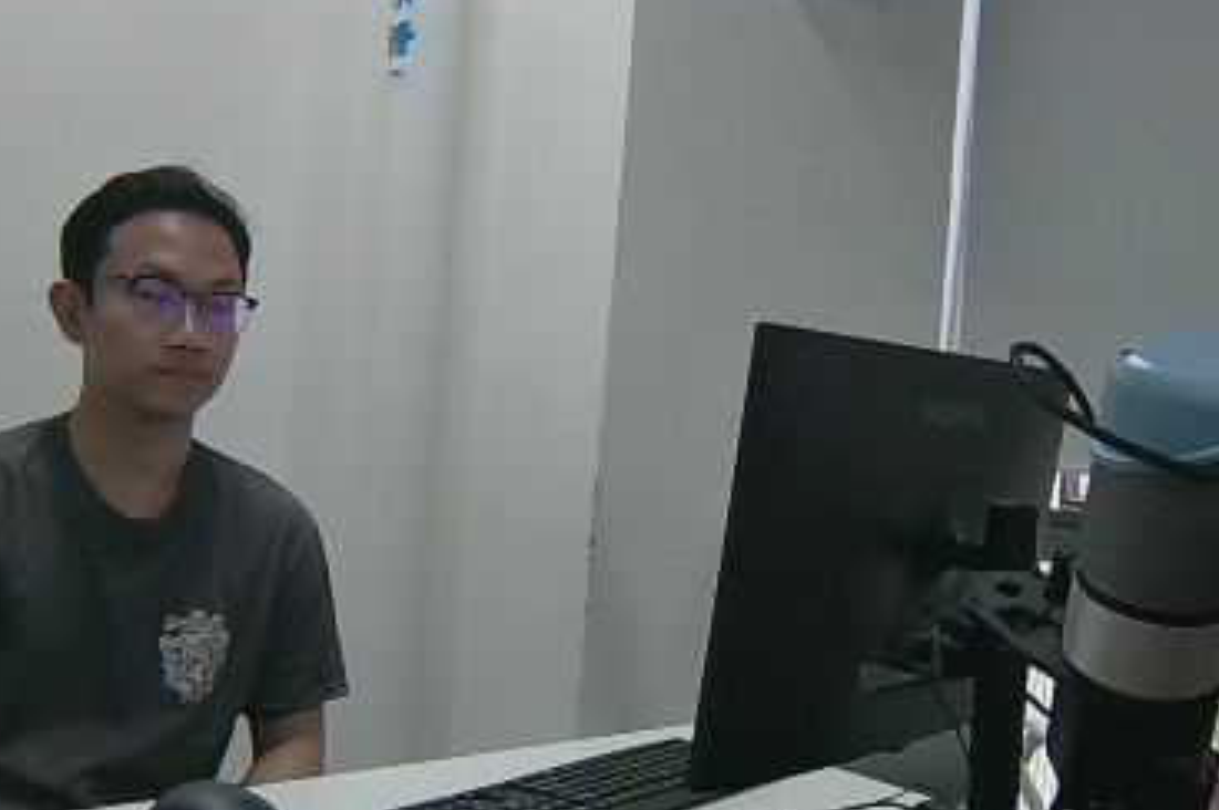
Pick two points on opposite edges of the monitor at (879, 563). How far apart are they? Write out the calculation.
Physical size ≈ 31.2 cm
Endpoints: (849, 761), (913, 348)
Apparent size = √((913 − 849)² + (761 − 348)²) = 418 px
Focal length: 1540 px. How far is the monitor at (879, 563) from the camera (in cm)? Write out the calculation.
Distance from the camera = focal length × physical size / apparent size = 1540 × 31.2 / 418 = 114.9 cm
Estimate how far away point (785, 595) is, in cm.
104.3
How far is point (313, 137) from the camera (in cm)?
251.2
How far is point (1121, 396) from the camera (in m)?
0.616
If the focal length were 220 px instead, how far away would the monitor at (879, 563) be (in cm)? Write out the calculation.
Distance from the camera = focal length × physical size / apparent size = 220 × 31.2 / 418 = 16.4 cm
